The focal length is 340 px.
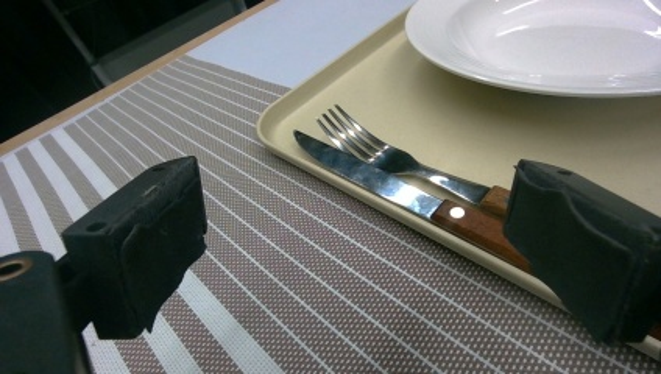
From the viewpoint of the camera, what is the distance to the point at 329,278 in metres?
0.155

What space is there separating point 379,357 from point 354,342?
0.037 ft

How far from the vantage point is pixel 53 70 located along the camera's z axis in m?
1.327

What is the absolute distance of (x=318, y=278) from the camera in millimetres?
156

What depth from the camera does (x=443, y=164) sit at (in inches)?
7.35

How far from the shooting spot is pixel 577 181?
7.8 centimetres

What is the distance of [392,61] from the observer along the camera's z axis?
278 millimetres

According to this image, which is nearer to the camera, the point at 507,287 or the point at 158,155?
the point at 507,287

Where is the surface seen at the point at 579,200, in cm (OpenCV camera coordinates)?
(5.2, 0.3, 7.1)

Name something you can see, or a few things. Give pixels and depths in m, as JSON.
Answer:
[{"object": "knife", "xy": [373, 178], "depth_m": 0.184}]

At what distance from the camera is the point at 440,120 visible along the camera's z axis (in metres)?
0.213

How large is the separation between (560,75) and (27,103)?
1760 mm

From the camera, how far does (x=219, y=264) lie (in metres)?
0.174

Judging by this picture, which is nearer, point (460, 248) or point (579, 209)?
point (579, 209)

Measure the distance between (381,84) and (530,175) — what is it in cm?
18.9

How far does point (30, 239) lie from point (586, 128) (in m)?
0.349

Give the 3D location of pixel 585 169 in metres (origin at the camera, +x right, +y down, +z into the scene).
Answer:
(0.124, -0.009, 0.163)

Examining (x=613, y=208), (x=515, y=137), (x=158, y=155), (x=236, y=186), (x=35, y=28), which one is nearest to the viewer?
(x=613, y=208)
